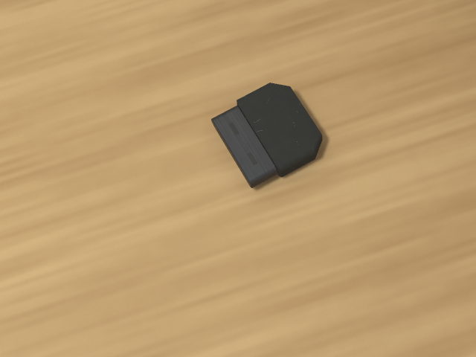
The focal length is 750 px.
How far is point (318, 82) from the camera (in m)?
0.299
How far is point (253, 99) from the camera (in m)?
0.289
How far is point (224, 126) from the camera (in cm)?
28.8
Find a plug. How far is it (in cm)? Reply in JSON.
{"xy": [268, 133], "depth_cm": 28.3}
